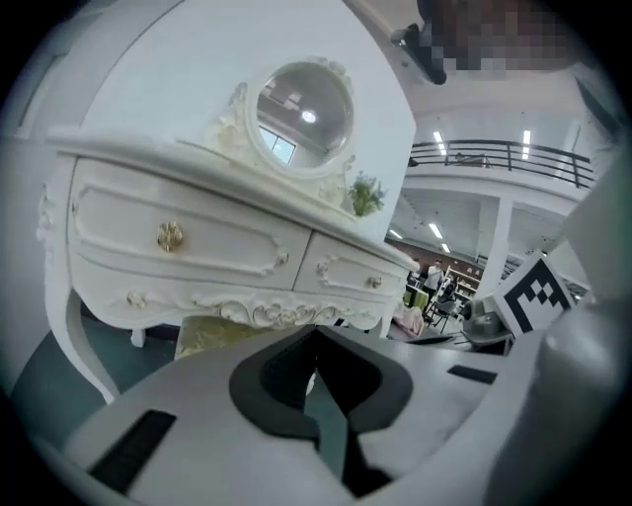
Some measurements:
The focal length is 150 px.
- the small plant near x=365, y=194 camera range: 66.6cm.
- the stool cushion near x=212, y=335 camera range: 29.8cm.
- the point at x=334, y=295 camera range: 33.0cm.
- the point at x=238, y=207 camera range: 18.2cm.
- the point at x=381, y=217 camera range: 95.2cm.
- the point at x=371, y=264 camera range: 34.9cm.
